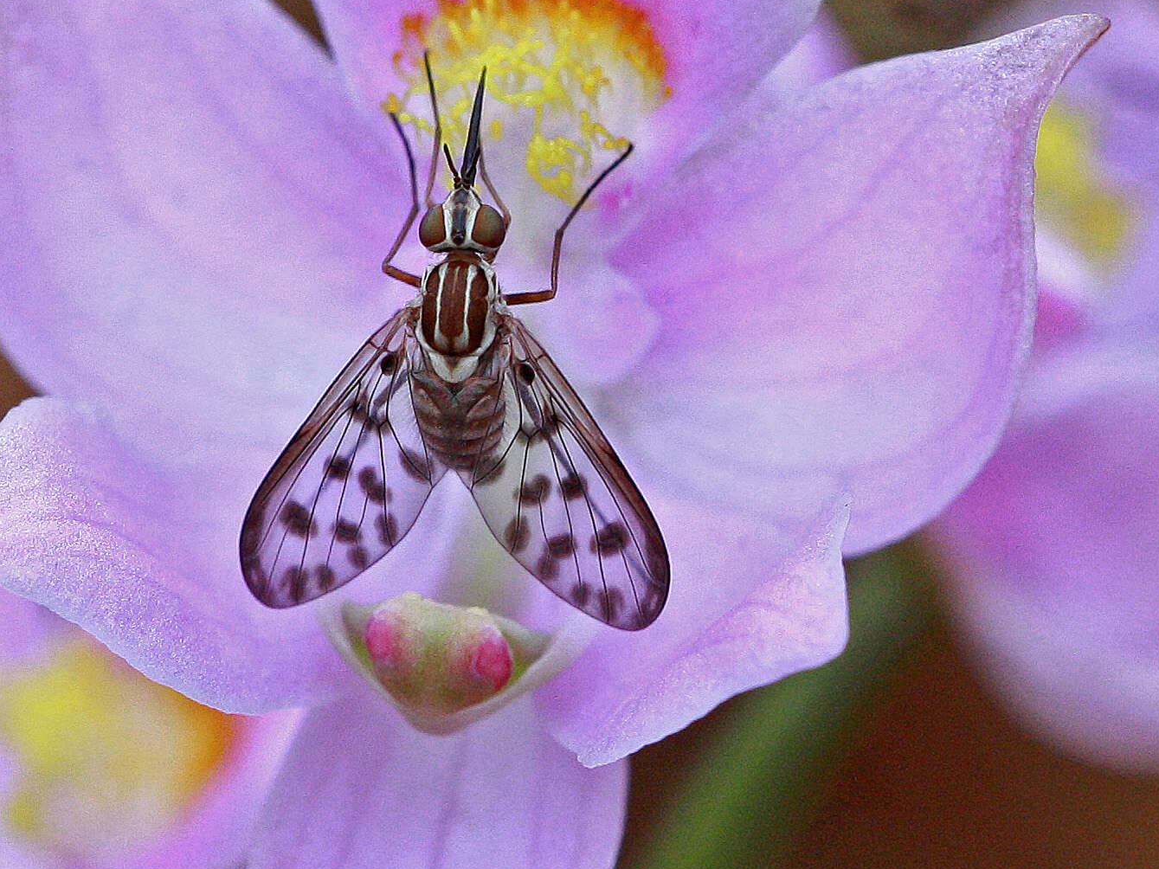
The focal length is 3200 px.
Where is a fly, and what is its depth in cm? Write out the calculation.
Position in the image: (460, 428)
Edges: (429, 70), (551, 591)
Span in pixels = √((551 − 429)² + (591 − 70)²) = 535 px
Real span ≈ 1.2 cm
Distance from the camera = focal length × real span ÷ span in pixels = 3200 × 1.2 ÷ 535 = 7.2 cm
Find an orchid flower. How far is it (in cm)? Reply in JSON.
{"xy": [674, 327], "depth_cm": 7.5}
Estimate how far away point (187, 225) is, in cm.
7.4
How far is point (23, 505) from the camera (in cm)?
6.5
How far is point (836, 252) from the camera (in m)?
0.072
